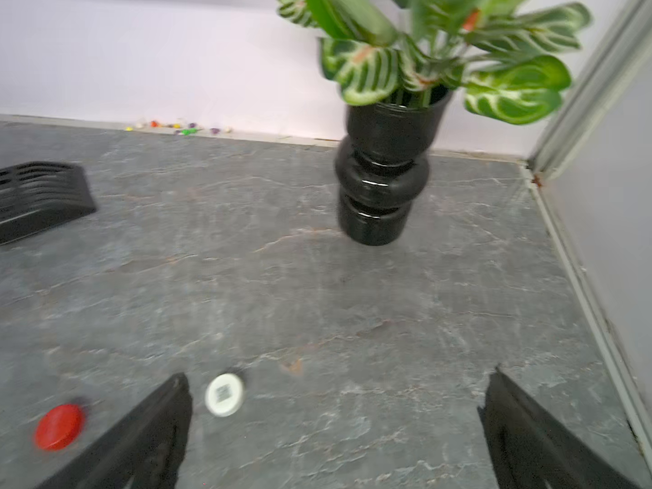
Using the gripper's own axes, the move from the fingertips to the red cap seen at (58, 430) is 22.4 cm to the left, 16.3 cm down and 8.5 cm forward.
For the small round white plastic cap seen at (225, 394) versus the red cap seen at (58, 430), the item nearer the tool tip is the small round white plastic cap.
